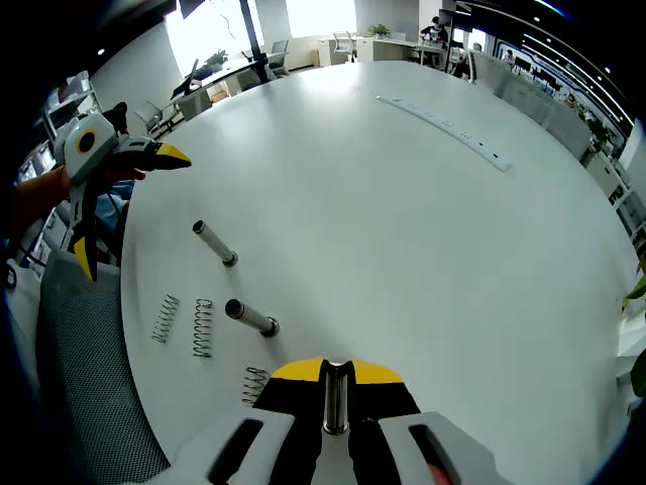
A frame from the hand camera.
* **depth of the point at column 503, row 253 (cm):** 17.3
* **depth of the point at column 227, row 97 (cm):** 237.1
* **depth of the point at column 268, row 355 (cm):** 15.1
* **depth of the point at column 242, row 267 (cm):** 19.0
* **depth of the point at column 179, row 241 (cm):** 21.5
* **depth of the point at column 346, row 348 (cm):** 15.0
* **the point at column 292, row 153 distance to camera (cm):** 26.9
